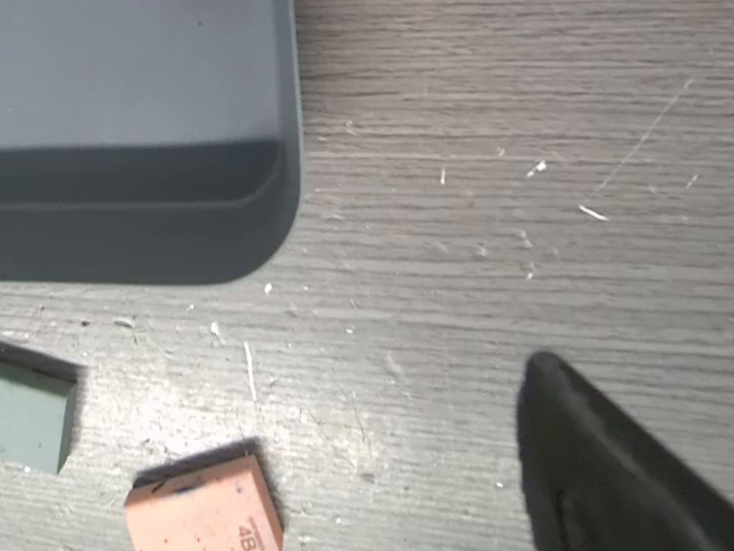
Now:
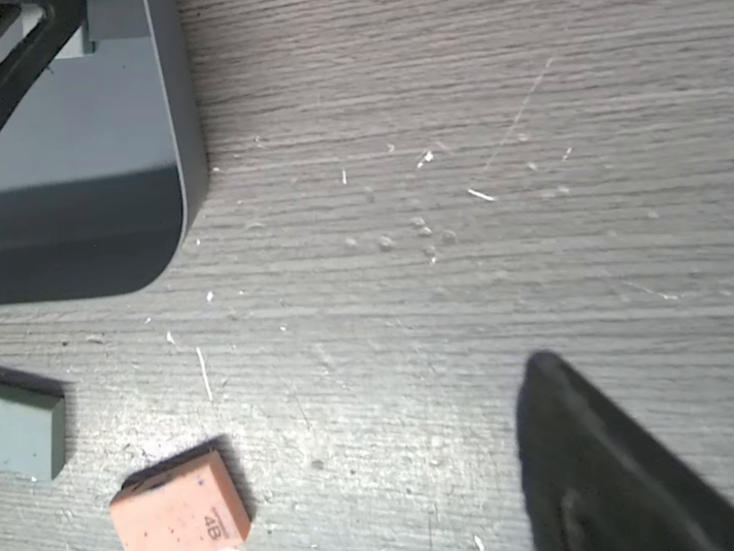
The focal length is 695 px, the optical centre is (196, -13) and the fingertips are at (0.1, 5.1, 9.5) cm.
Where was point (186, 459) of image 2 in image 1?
[218, 461]
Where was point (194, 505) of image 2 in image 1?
[228, 513]
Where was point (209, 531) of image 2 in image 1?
[242, 543]
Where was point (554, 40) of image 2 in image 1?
[696, 61]
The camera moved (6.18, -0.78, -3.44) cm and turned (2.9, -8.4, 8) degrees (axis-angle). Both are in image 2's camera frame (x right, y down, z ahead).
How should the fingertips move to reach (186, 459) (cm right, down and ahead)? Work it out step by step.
Match in image 1: (218, 461)
Lens distortion: small
With the camera's turn undone = (218, 461) rotated by (-2.9, 8.4, -8) degrees = (397, 511)
Parallax in x = 397 − 186 = 211 px
Pixels from centre = 397 − 196 = 201 px
Depth = (focal length × move right − pixels from centre × move ahead) / parallax = (695 × 6.18 − 201 × (-3.44)) / 211 = (4295.1 − (-691.44)) / 211 = 4986.54 / 211 = 23.6 cm
Right of the camera ≈ -0.3 cm
Down from the camera ≈ 14.9 cm
From the fingertips = (right, down, depth) − fingertips = (-0.3, 14.9, 23.6) − (0.1, 5.1, 9.5) = (-0.4, 9.8, 14.1) cm
Between the fingers? no
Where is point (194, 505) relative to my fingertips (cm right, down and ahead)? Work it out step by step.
Match in image 1: (228, 513)
Lens distortion: small
With the camera's turn undone = (228, 513) rotated by (-2.9, 8.4, -8) degrees = (416, 568)
Parallax in x = 416 − 194 = 222 px
Pixels from centre = 416 − 196 = 220 px
Depth = (focal length × move right − pixels from centre × move ahead) / parallax = (695 × 6.18 − 220 × (-3.44)) / 222 = (4295.1 − (-756.8)) / 222 = 5051.9 / 222 = 22.8 cm
Right of the camera ≈ 0.0 cm
Down from the camera ≈ 15.8 cm
From the fingertips = (right, down, depth) − fingertips = (0.0, 15.8, 22.8) − (0.1, 5.1, 9.5) = (-0.1, 10.7, 13.3) cm
Between the fingers? no
